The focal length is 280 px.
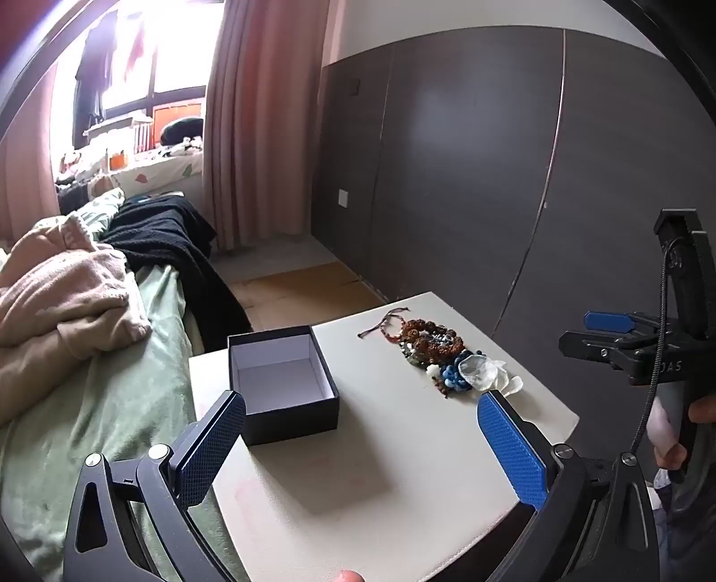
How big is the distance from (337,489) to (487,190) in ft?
2.623

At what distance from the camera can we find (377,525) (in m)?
0.196

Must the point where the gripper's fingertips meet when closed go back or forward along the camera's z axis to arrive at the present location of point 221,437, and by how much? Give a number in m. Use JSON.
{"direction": "back", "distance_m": 0.049}

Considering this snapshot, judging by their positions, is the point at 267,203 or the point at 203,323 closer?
the point at 203,323

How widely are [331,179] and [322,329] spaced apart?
4.164 feet

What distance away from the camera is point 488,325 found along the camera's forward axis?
0.808 m

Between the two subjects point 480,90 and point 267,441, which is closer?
point 267,441

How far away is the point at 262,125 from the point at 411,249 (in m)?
1.073

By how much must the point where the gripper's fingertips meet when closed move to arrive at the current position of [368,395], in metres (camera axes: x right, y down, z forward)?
(0.011, 0.067, 0.195)

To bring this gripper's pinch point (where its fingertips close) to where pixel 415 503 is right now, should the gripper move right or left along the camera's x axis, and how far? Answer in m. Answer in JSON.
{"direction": "right", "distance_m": 0.053}

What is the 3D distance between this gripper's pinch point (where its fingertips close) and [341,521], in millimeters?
170

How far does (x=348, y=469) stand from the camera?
244mm

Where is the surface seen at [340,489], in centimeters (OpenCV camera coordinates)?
(-1.9, 17.1, 22.4)

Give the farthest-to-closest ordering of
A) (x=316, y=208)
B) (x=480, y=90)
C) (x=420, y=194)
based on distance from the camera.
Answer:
(x=316, y=208) > (x=420, y=194) > (x=480, y=90)

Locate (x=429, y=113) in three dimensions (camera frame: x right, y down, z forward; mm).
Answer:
(240, -687, 755)

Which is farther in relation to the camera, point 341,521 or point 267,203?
point 267,203

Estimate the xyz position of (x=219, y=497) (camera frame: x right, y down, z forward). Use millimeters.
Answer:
(-134, 177, 193)

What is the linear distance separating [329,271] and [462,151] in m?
0.924

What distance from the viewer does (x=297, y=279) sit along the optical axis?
1370 millimetres

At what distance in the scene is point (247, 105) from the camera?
3.531 feet

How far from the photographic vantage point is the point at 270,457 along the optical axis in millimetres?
242

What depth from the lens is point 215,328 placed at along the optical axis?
0.820 metres

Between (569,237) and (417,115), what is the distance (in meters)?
0.674

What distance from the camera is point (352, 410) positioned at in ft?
1.003

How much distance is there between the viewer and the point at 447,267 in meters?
0.905

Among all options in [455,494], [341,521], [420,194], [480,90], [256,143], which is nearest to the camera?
[341,521]

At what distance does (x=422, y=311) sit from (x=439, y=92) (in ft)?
2.581
